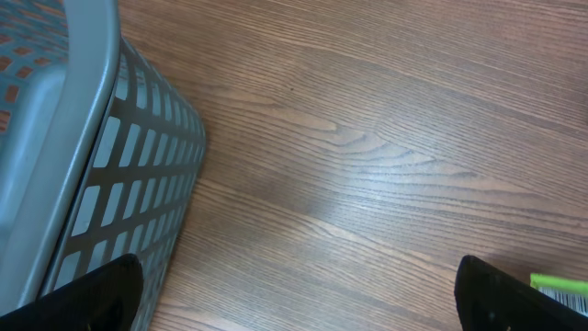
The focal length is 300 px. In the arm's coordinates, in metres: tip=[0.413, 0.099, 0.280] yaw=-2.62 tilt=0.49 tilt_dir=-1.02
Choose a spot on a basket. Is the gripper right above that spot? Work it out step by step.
Basket: at (68, 224)
Spot straight below the gripper: (298, 201)
Error right in the picture: about -0.108 m
Error up in the picture: about 0.007 m (as if seen from straight overhead; perspective puts the point's pixel below the landing spot)
Picture right, in the arm's axes = (cos(yaw), sin(yaw)) = (cos(-2.62), sin(-2.62)) = (-0.867, -0.498)
Picture up, in the arm's axes = (-sin(yaw), cos(yaw)) = (0.498, -0.867)
Move = error right * picture right + error up * picture up = -0.108 * (-0.867, -0.498) + 0.007 * (0.498, -0.867) = (0.097, 0.048) m
Goal = tip + move = (0.413, 0.099) + (0.097, 0.048) = (0.510, 0.147) m
Distance to move = sqrt(0.097^2 + 0.048^2) = 0.108 m
Lined up (within 0.02 m)? 0.108 >= 0.02, so no
